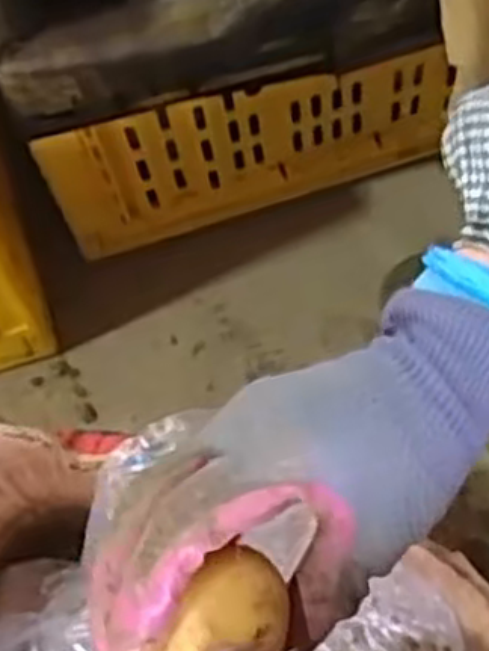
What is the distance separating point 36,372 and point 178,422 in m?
0.340

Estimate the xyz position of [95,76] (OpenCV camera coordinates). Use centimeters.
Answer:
(-8.5, -14.3, 63.0)

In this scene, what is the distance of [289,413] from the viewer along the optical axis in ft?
1.103

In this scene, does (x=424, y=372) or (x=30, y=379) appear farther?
(x=30, y=379)

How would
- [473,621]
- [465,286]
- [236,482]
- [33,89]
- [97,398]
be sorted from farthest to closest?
[97,398], [33,89], [473,621], [465,286], [236,482]

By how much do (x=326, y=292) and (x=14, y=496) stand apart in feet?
1.000

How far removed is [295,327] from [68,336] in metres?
0.165

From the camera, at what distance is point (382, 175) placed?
32.01 inches

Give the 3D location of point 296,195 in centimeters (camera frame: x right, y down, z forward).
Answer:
(4.0, -9.8, 81.0)

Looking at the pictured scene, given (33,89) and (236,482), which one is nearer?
(236,482)

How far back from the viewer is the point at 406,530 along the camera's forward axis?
34.2cm

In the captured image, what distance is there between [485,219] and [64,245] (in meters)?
0.463

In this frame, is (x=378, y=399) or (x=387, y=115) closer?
(x=378, y=399)

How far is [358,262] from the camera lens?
79.4 cm

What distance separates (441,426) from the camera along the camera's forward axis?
1.114ft

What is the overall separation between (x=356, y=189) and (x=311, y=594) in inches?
20.00

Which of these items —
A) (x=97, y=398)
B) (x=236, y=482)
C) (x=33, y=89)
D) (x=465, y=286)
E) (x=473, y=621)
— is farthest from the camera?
(x=97, y=398)

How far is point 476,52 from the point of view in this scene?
0.451m

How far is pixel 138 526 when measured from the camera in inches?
12.80

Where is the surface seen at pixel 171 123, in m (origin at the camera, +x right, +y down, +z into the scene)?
(-0.048, -0.132, 0.712)

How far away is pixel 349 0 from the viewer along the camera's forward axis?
649 mm

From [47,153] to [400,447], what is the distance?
425 millimetres

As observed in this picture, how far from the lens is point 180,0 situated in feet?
2.014
